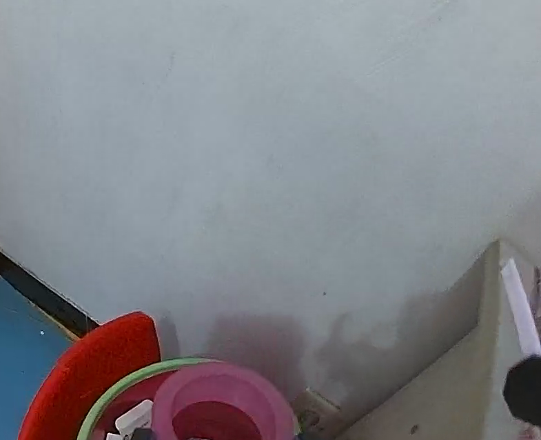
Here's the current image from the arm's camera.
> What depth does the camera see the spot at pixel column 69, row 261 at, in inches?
30.4 in
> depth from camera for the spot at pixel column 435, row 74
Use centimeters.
34.2 cm
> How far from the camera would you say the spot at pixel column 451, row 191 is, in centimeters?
38.9 cm
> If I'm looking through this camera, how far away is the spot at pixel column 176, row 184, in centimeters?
54.7 cm
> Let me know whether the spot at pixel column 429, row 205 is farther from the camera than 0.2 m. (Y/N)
Y
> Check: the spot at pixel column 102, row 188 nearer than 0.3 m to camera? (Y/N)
N
